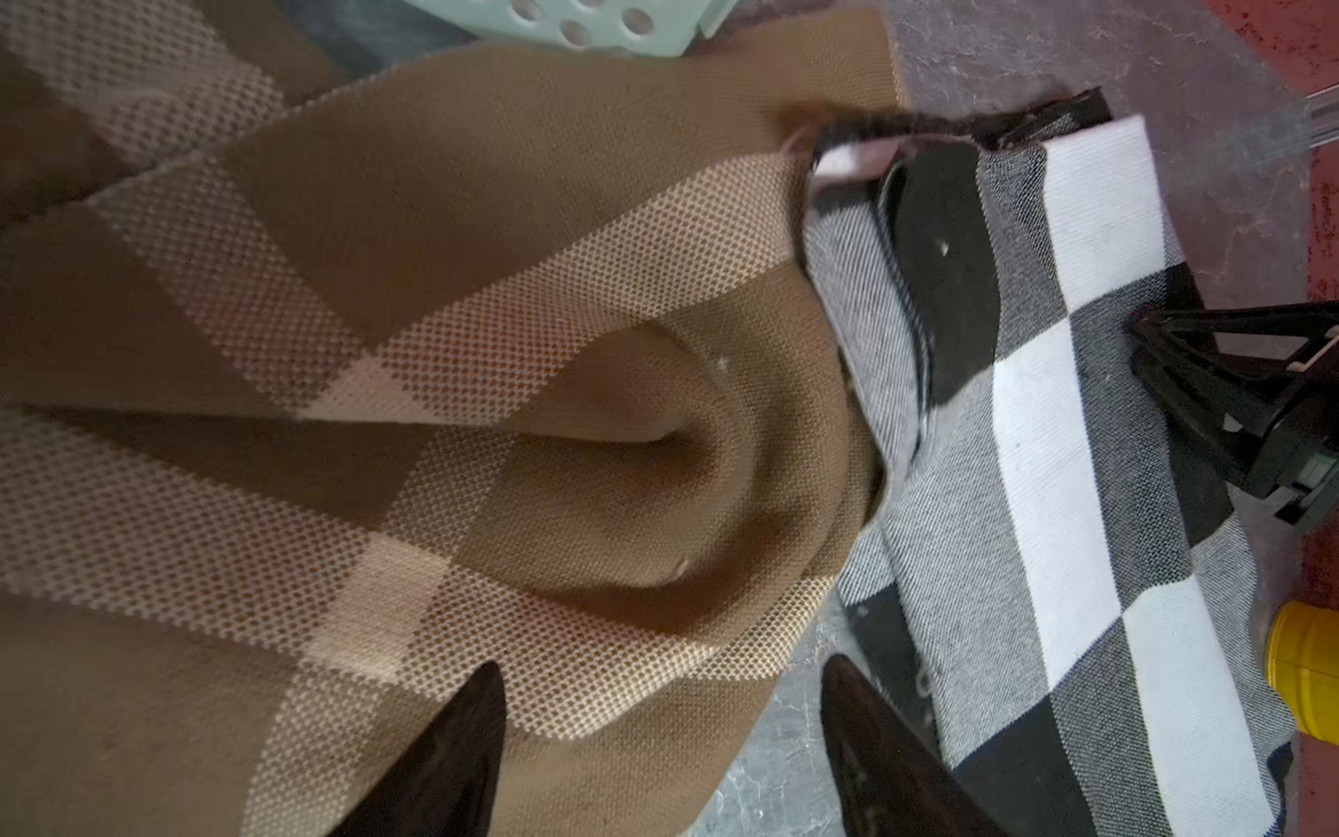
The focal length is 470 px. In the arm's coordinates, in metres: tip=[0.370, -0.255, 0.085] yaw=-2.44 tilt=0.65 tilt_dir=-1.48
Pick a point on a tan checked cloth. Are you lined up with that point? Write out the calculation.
Tan checked cloth: at (425, 408)
Spot straight below the gripper: (601, 603)
Error right in the picture ≈ -0.047 m
Error up in the picture ≈ 0.053 m
Picture right, in the arm's axes = (cos(yaw), sin(yaw)) = (cos(-2.44), sin(-2.44)) = (-0.764, -0.645)
Picture up, in the arm's axes = (-sin(yaw), cos(yaw)) = (0.645, -0.764)
Move = error right · picture right + error up · picture up = -0.047 · (-0.764, -0.645) + 0.053 · (0.645, -0.764) = (0.070, -0.010) m
Target = tip + move = (0.370, -0.255) + (0.070, -0.010) = (0.440, -0.265) m
Length of the move = √(0.070² + (-0.010)²) = 0.071 m
Lined up (within 0.02 m)? 0.071 ≥ 0.02, so no
